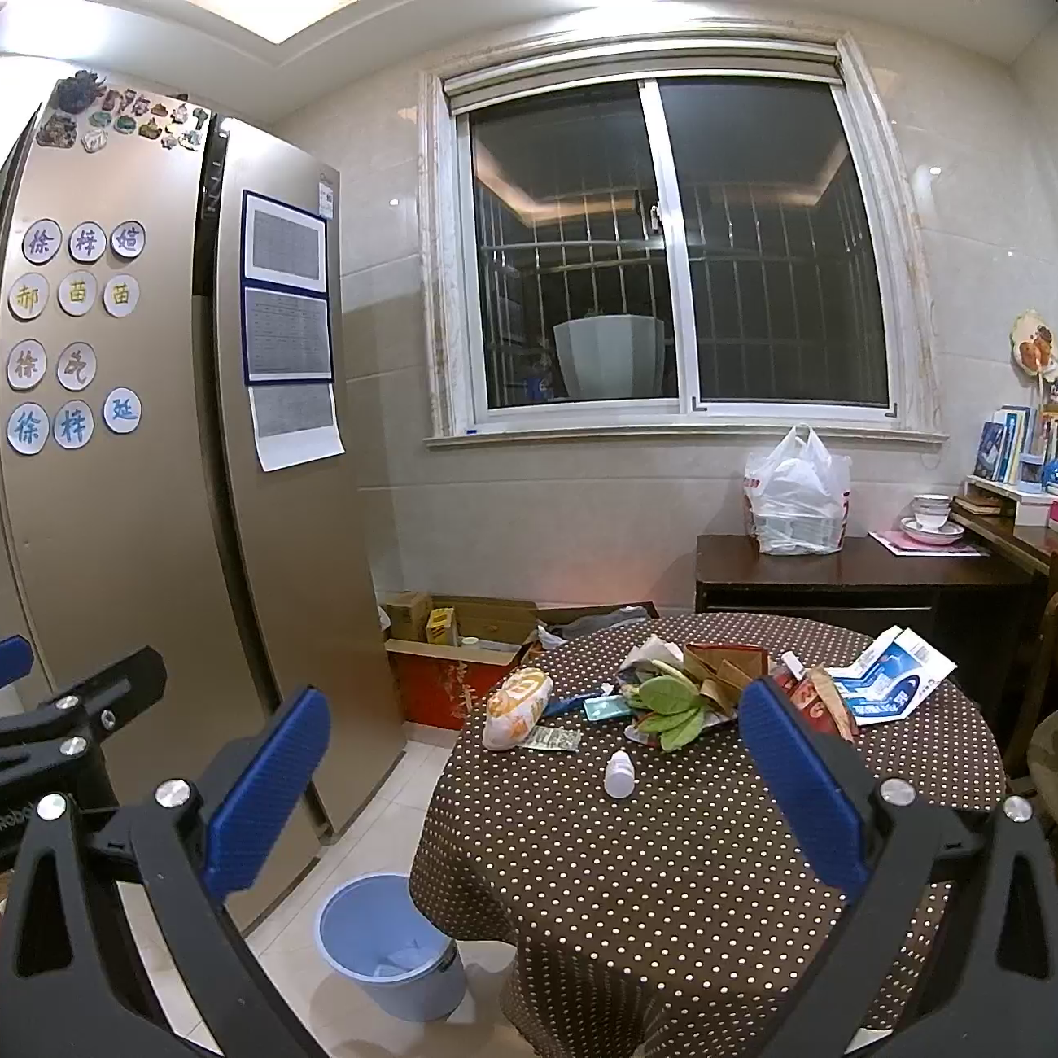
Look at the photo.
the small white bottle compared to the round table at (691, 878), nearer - the round table
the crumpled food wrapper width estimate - 5 cm
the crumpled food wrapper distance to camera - 44 cm
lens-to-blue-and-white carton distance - 44 cm
